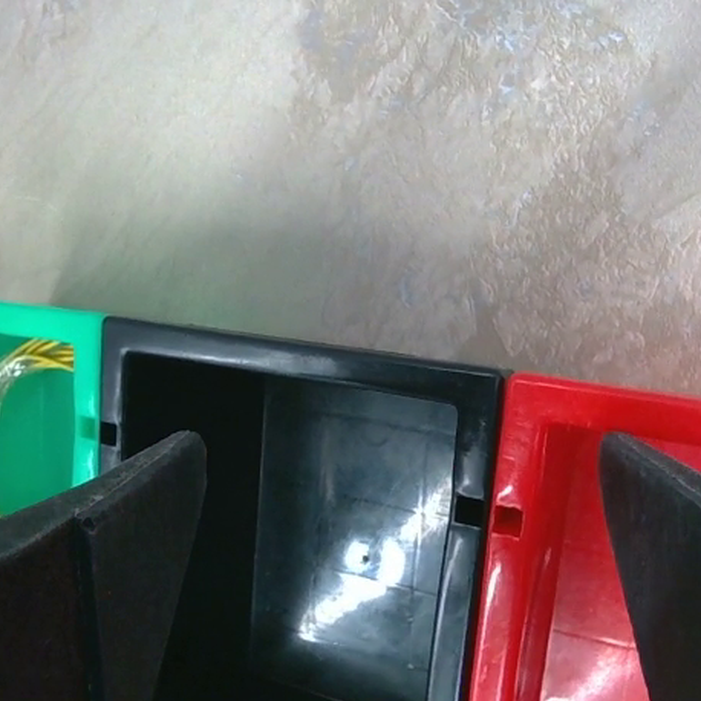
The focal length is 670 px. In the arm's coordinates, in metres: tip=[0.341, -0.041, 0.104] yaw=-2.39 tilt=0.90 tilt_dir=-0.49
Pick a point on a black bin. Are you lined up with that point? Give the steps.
Black bin: pixel (357, 536)
Where the gripper would land if lowered straight down: (502, 405)
Offset right in the image ≈ -0.058 m
Offset up in the image ≈ -0.054 m
Image right, in the arm's axes = (cos(yaw), sin(yaw)) = (cos(-2.39), sin(-2.39)) = (-0.731, -0.683)
Image up, in the arm's axes = (-sin(yaw), cos(yaw)) = (0.683, -0.731)
Move = offset right × image right + offset up × image up = -0.058 × (-0.731, -0.683) + (-0.054) × (0.683, -0.731) = (0.006, 0.079) m
Target = tip + move = (0.341, -0.041) + (0.006, 0.079) = (0.347, 0.038) m
Length of the move = √(0.006² + 0.079²) = 0.079 m
Lined up (within 0.02 m)? 0.079 ≥ 0.02, so no
